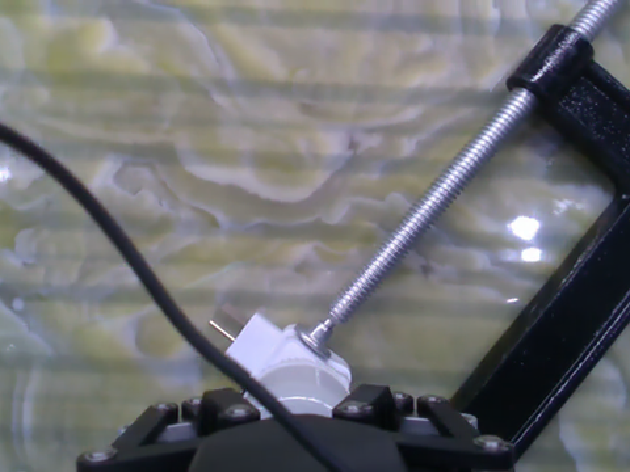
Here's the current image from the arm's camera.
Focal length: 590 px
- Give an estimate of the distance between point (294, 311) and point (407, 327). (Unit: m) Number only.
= 0.064
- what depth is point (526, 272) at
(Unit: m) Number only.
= 0.333
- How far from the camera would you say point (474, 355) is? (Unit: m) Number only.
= 0.333
